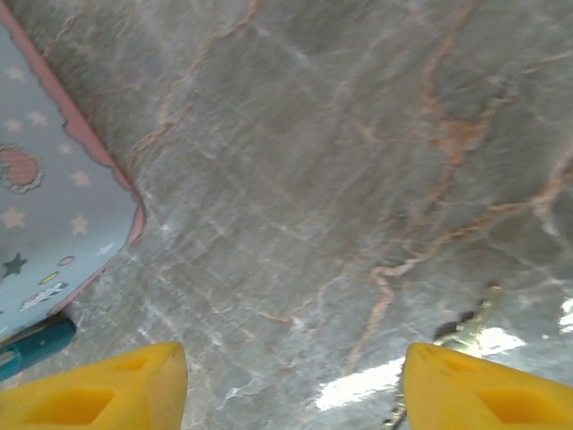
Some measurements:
which nearer pixel 257,80 or the padlock at 37,343 ... pixel 257,80
distance from the padlock at 37,343 to pixel 90,113 (millimeters) ... 98
depth reading for the key at 475,325 (millimeters) ... 120
